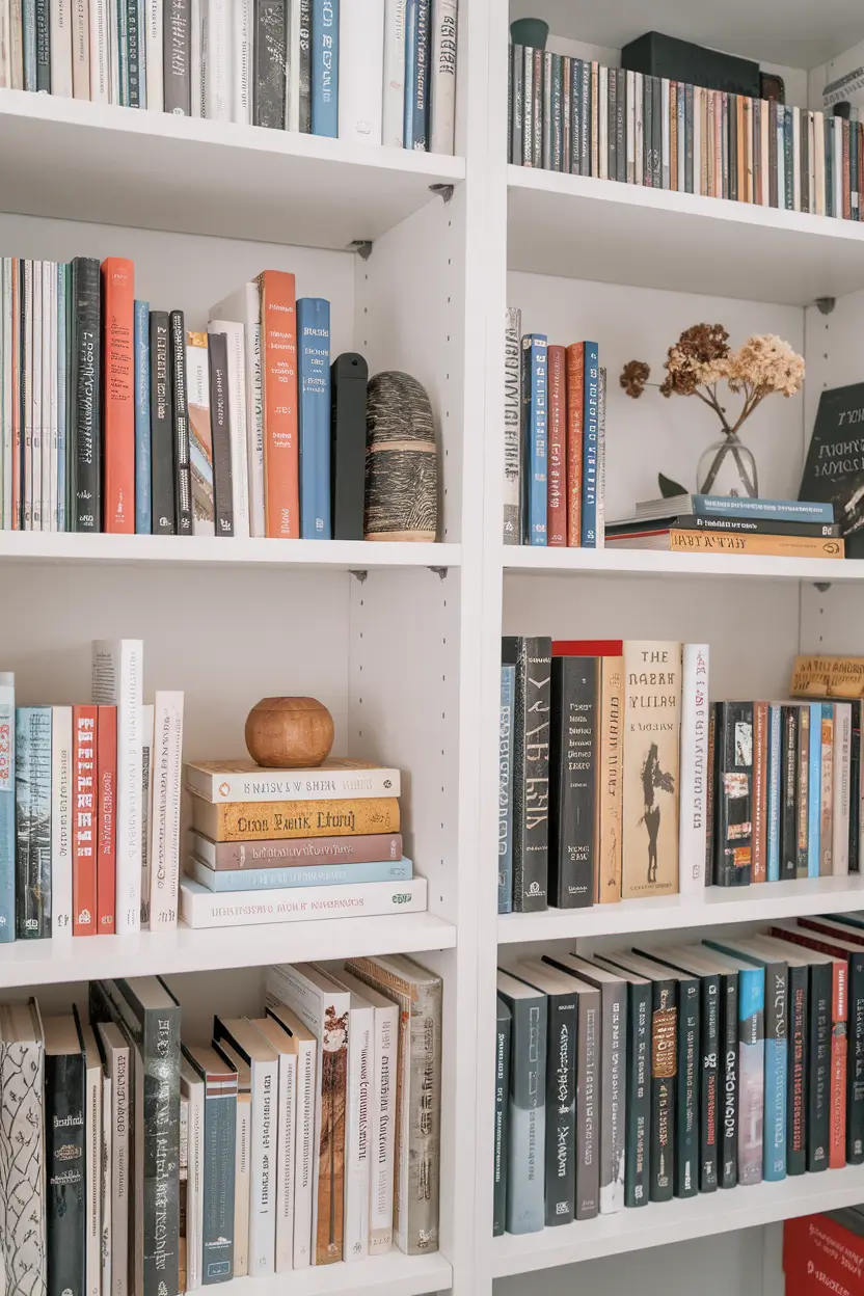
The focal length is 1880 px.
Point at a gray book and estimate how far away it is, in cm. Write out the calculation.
Location: (527, 1106)
Opposite edges: (523, 981), (529, 1230)
Apparent size = √((529 − 523)² + (1230 − 981)²) = 249 px
Actual size ≈ 22.3 cm
Depth = focal length × actual size / apparent size = 1880 × 22.3 / 249 = 168.4 cm
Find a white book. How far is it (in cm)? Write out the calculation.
Location: (130, 808)
Opposite edges: (119, 639), (132, 929)
Apparent size = √((132 − 119)² + (929 − 639)²) = 290 px
Actual size ≈ 24.0 cm
Depth = focal length × actual size / apparent size = 1880 × 24.0 / 290 = 155.6 cm
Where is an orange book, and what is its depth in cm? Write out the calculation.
Location: (118, 395)
Opposite edges: (118, 257), (124, 534)
Apparent size = √((124 − 118)² + (534 − 257)²) = 277 px
Actual size ≈ 22.7 cm
Depth = focal length × actual size / apparent size = 1880 × 22.7 / 277 = 154.1 cm
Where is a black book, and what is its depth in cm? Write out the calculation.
Location: (530, 768)
Opposite edges: (530, 639), (530, 911)
Apparent size = 911 − 639 = 272 px
Actual size ≈ 24.3 cm
Depth = focal length × actual size / apparent size = 1880 × 24.3 / 272 = 168.0 cm
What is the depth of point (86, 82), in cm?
151.9
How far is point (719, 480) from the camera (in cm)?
187.4
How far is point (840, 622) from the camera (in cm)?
201.8
